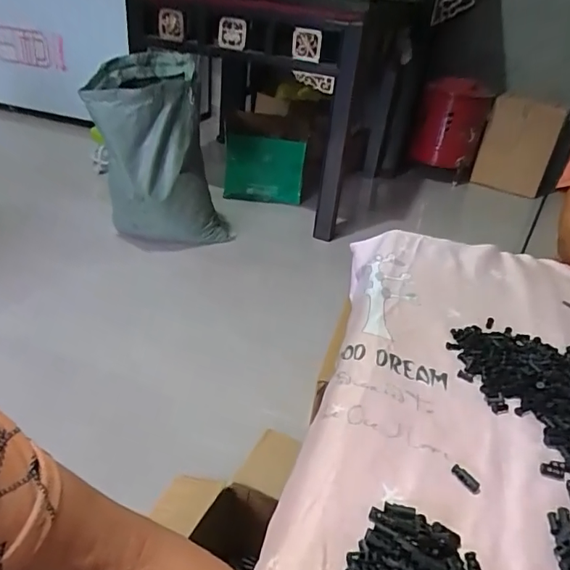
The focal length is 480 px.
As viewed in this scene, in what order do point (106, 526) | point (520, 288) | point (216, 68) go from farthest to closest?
1. point (216, 68)
2. point (520, 288)
3. point (106, 526)

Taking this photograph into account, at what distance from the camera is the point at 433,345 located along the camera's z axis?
1.837ft

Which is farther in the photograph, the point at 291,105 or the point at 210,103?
the point at 210,103

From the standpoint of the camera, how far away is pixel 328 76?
149.7 cm

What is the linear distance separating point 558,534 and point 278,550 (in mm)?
218

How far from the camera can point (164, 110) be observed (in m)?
1.43

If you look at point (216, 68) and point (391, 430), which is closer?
point (391, 430)

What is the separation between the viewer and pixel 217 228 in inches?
69.91

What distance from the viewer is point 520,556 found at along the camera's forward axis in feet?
1.17

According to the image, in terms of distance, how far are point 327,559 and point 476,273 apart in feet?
1.76

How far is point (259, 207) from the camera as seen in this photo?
216.4cm

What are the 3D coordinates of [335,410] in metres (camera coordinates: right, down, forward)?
(0.049, 0.122, 0.463)

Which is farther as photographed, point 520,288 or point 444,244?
point 444,244

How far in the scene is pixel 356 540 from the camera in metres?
0.36

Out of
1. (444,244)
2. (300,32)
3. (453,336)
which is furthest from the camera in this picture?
(300,32)

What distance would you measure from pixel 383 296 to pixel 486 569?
1.176 feet

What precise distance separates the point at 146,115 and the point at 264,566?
1261 mm

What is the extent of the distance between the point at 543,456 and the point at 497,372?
103 millimetres

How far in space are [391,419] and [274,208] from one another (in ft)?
5.74

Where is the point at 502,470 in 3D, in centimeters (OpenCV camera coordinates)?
(19.3, 16.5, 42.6)

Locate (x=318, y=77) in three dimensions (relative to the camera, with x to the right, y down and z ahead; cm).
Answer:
(11.1, -67.9, 157.2)

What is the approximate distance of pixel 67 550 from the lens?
0.881 ft

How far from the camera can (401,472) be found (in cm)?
41.1
